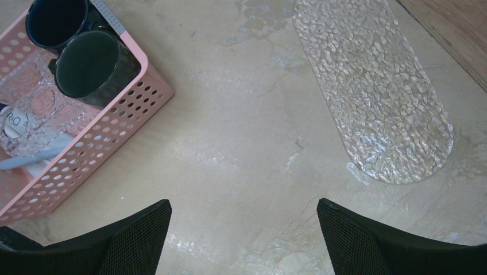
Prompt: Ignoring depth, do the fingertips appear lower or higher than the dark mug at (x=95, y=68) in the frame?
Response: Lower

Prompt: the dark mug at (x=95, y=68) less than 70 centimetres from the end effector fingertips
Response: Yep

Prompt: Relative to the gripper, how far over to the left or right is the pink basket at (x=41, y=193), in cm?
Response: 25.8 centimetres left

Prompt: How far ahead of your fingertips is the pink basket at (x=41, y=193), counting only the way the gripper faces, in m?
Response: ~0.106 metres

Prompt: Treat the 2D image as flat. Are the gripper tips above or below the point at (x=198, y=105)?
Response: Below

